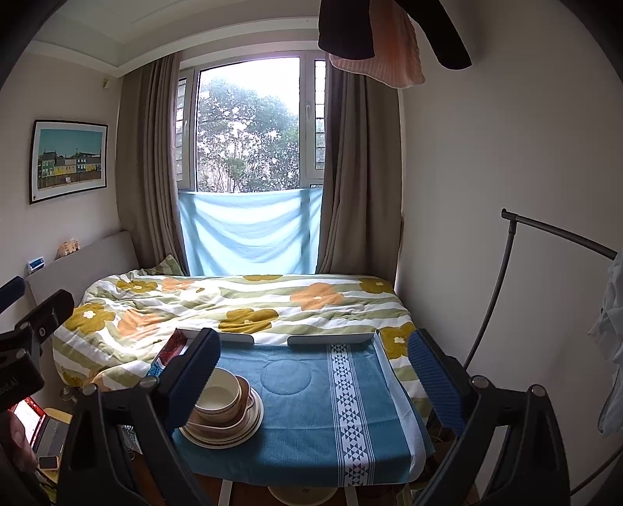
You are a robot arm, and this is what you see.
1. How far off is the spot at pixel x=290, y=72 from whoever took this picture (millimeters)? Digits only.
1404
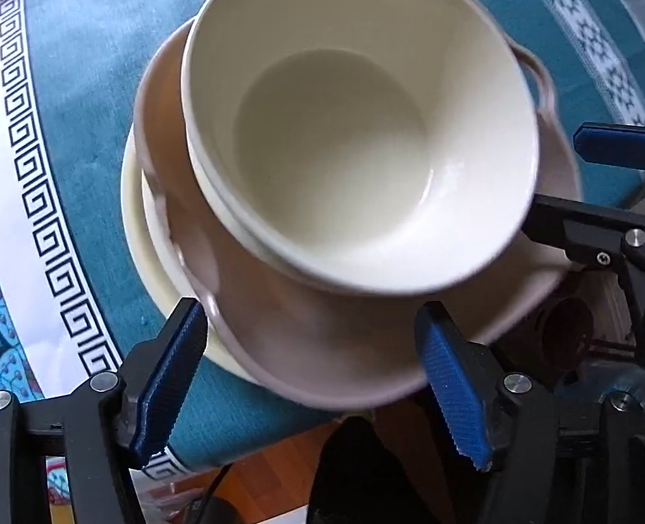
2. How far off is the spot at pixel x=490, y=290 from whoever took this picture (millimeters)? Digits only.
136
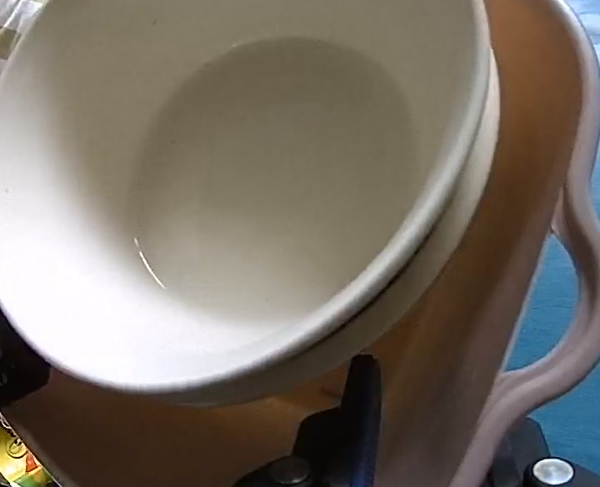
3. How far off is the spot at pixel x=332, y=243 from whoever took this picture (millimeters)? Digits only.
119
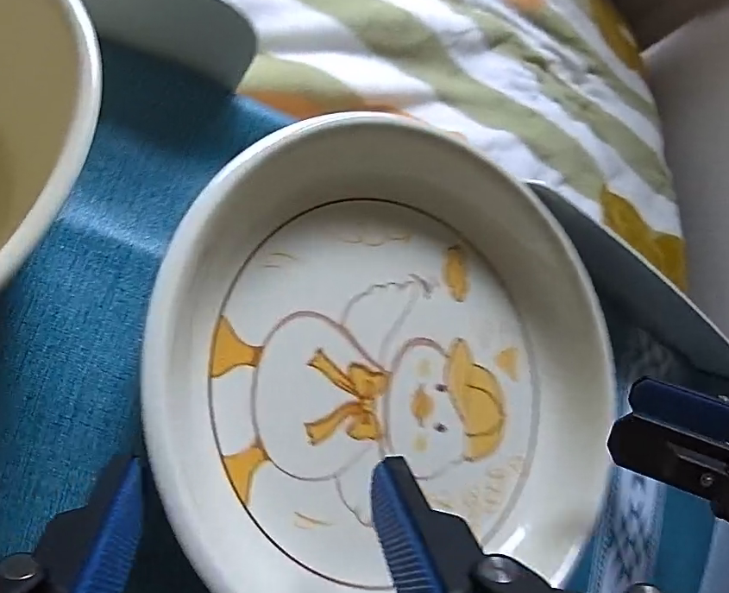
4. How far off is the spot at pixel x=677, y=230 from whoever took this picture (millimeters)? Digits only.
691
